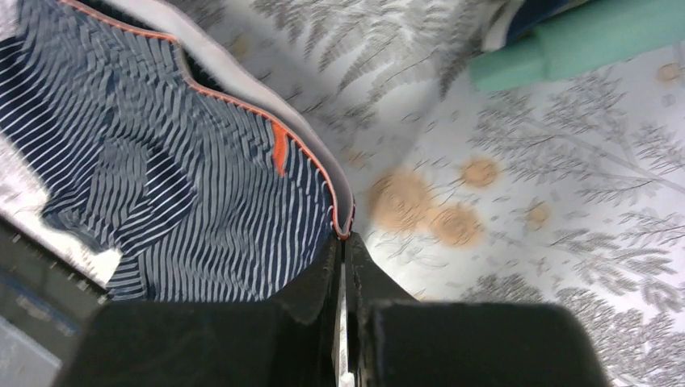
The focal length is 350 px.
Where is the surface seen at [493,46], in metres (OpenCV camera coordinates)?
(0.074, -0.076, 0.173)

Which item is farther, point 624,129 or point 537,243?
point 537,243

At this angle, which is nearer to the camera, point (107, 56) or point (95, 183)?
point (107, 56)

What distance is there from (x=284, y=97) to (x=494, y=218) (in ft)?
0.534

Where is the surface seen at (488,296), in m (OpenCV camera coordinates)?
(0.099, 0.069, 0.241)

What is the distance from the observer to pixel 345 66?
0.740 ft

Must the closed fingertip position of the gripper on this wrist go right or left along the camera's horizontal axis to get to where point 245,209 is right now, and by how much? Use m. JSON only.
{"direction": "left", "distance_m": 0.070}

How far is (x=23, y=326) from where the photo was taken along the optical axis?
390 millimetres

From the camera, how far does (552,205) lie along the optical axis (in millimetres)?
215

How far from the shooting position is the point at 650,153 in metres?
0.194

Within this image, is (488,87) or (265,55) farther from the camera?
(265,55)

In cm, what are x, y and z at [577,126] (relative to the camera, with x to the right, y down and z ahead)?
(13.4, -4.1, 20.0)

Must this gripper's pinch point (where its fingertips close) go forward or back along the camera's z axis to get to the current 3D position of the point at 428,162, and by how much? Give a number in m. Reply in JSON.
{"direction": "forward", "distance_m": 0.078}

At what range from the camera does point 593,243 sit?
0.703 ft

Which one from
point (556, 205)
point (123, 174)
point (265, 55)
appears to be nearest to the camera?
point (556, 205)

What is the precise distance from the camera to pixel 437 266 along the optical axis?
245 mm

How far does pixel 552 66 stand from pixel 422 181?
9.6cm

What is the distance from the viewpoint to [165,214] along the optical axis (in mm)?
264

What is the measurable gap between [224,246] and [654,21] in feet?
0.912

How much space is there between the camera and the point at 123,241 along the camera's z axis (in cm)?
27.9

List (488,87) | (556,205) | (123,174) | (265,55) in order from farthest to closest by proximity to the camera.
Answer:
(123,174)
(265,55)
(556,205)
(488,87)

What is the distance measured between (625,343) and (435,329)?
0.893 ft

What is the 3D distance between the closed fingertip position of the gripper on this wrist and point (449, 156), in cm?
10.9

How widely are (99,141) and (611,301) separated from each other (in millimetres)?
368

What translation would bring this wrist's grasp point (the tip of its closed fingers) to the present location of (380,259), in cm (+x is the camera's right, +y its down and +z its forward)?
(2.6, 2.7, 10.6)

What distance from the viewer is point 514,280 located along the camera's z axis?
233 millimetres

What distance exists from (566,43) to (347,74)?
121mm
